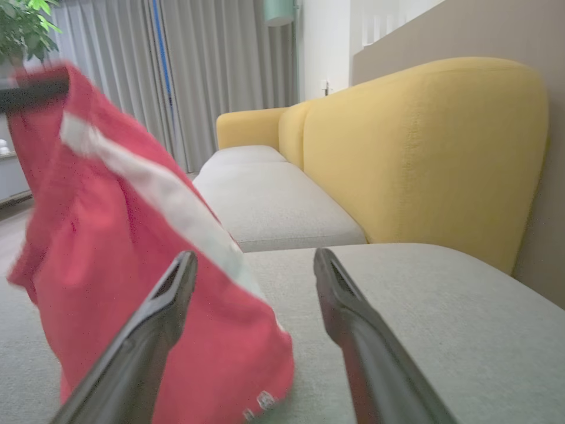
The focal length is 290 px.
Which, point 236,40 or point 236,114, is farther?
point 236,40

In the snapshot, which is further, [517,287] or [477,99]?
[477,99]

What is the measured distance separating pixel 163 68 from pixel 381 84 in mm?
3398

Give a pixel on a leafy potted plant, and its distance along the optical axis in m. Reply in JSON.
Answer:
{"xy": [6, 26], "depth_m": 2.329}

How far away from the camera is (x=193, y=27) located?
3.334 metres

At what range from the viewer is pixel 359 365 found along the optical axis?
0.215 feet

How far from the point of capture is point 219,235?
0.669 ft

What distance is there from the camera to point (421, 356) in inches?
10.34

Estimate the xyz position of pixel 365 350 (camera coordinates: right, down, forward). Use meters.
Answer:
(0.019, 0.032, 0.066)

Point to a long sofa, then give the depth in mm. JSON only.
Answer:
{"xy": [280, 206], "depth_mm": 786}

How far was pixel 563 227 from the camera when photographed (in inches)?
23.80

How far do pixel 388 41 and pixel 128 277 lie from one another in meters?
1.492

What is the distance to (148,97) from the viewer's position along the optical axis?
11.333 ft

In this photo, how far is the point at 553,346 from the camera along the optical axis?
0.284m

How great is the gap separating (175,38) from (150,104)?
2.571 ft

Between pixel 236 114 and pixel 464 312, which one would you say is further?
pixel 236 114

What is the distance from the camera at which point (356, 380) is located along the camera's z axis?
67 millimetres

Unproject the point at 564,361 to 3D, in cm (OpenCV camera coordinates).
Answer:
(25.5, 13.4, 26.5)

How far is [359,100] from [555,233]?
53.8cm
